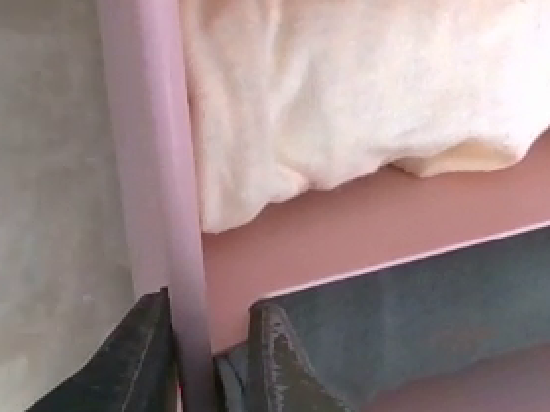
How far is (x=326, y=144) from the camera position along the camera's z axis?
0.166 meters

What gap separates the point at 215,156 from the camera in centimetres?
15.6

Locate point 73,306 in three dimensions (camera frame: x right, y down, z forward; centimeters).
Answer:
(-5.2, 2.6, 22.1)

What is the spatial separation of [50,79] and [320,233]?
70mm

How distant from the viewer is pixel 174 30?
0.375 feet

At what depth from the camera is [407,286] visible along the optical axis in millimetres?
191

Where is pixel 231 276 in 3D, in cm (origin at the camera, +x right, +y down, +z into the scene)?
(-0.8, 1.3, 16.3)

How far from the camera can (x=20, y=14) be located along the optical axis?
7.06 inches

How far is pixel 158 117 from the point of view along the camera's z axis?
120 mm

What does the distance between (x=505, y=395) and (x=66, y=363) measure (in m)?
0.114

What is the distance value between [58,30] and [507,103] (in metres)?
0.098

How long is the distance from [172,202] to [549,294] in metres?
0.116

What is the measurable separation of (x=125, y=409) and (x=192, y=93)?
0.070 meters

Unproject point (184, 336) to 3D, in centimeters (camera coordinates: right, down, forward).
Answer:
(-1.4, 2.0, 13.3)

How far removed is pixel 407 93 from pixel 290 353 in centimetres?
7.3

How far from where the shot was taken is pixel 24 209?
202 mm

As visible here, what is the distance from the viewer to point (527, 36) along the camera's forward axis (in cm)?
17.2

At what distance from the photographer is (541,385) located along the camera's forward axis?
218 millimetres
